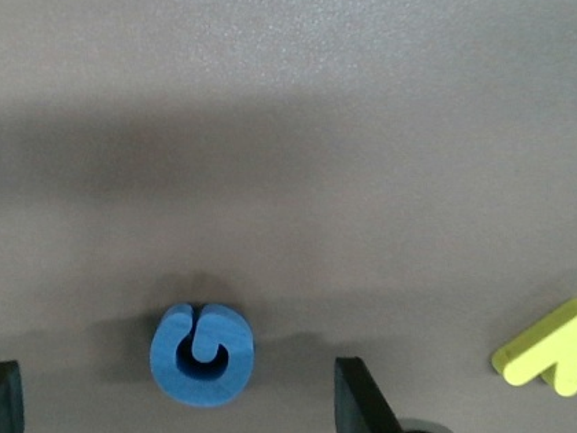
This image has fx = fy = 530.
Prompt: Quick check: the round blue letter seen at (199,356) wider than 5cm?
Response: no

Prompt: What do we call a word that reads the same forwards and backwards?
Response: A word that reads the same in both directions is called a palindrome.

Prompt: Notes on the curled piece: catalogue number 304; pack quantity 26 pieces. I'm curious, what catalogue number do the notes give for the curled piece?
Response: The notes give its catalogue number as 304.

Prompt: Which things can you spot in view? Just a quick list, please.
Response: Blue curled piece, yellow piece, dark gripper fingers, grey surface

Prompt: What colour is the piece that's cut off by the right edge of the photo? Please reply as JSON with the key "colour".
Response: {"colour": "yellow"}

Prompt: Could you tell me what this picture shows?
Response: A curled blue piece and a partly visible yellow piece, both looking like foam letters, lie on a plain grey surface with dark gripper fingers at the bottom edge.

